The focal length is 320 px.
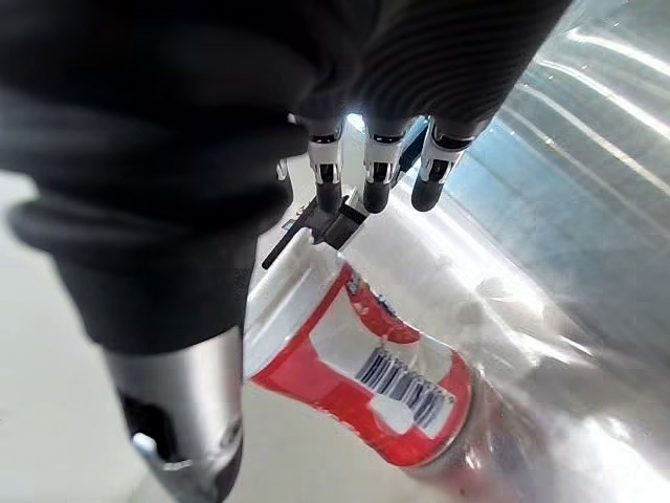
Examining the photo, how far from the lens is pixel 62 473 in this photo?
1.774ft

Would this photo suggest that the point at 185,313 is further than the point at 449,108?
No

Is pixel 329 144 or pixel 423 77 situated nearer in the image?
pixel 423 77

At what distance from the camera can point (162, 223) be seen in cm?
5.1

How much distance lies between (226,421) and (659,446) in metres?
0.28

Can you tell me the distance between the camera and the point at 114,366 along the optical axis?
0.07 m

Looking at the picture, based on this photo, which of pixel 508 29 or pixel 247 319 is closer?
pixel 508 29

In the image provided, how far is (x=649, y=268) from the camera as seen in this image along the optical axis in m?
0.25

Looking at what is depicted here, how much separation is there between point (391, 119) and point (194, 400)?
92mm

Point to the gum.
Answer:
[362, 366]

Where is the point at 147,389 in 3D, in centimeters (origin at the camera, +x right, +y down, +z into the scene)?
(-3.7, 2.5, 6.5)

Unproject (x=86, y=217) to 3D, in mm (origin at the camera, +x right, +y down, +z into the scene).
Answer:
(-37, -7, 49)

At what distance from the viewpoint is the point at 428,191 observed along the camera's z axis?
0.17 m

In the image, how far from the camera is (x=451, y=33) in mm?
64

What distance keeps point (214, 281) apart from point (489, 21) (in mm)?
73

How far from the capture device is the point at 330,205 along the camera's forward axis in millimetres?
185

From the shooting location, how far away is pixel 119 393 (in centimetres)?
6.8
